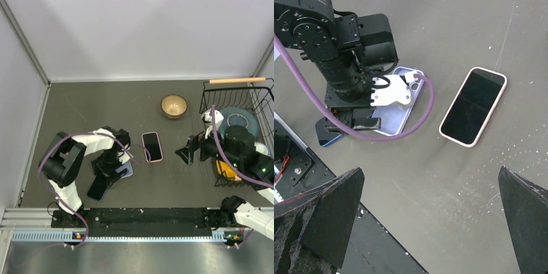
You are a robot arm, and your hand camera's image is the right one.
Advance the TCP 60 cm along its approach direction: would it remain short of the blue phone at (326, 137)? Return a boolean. false
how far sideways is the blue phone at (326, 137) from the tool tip left 24.1 cm
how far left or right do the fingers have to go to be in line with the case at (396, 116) left 7.9 cm
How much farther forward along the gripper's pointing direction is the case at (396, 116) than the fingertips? about 26.3 cm
